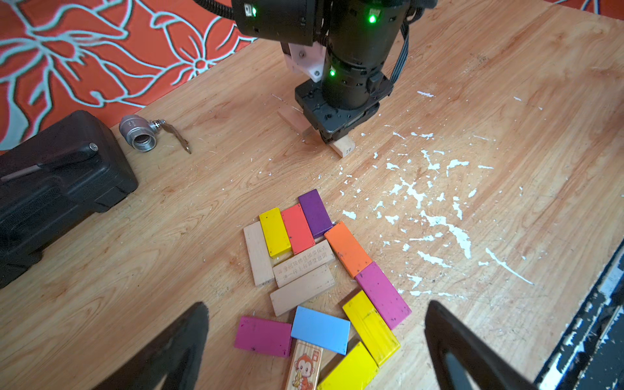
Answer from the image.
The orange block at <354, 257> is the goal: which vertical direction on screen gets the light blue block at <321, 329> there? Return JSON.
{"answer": "up"}

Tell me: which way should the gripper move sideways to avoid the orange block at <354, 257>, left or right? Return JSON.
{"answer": "left"}

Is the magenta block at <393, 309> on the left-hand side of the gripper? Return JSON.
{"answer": false}

